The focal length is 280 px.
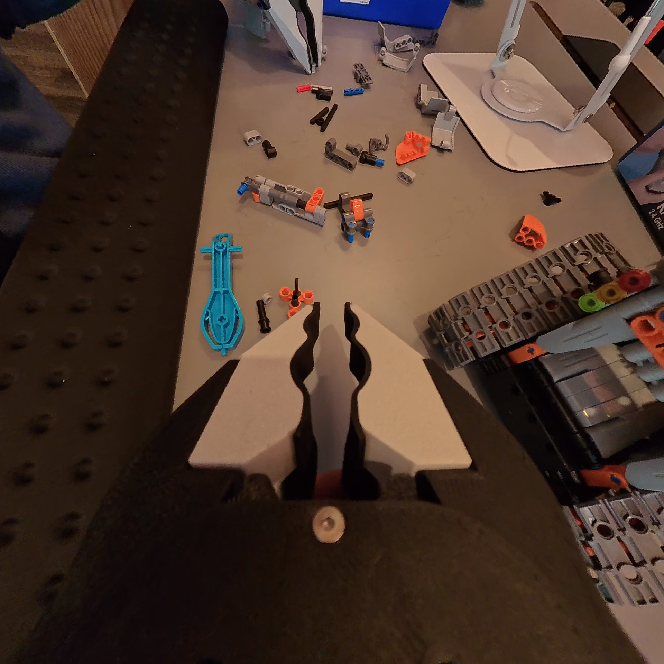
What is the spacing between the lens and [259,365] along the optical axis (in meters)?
0.091

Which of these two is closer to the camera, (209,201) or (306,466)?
(306,466)

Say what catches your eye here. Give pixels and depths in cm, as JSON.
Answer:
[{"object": "orange hub", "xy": [295, 298], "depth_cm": 18.8}, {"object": "black pin", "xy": [263, 316], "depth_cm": 18.7}, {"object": "grey tracked model", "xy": [521, 305], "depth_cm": 15.3}]

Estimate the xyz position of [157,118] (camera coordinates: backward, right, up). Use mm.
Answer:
(-230, -144, 176)

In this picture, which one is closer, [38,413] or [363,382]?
[363,382]

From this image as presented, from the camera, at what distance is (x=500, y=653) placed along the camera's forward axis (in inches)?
1.46

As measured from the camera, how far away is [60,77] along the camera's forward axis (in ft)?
4.774

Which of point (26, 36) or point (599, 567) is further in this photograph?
point (26, 36)

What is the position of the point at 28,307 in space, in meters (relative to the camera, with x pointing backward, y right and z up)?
(-0.156, -0.170, 0.014)

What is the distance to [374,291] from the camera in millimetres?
212

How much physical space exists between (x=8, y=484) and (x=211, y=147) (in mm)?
271

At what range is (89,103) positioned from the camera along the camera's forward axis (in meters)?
0.228

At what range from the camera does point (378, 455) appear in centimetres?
6.9

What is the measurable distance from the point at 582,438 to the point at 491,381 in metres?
0.048

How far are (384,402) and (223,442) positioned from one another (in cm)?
4.3

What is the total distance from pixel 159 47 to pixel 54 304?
0.283 meters

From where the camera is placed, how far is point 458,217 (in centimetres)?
25.6

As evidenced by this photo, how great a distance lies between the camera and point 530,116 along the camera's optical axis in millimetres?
326
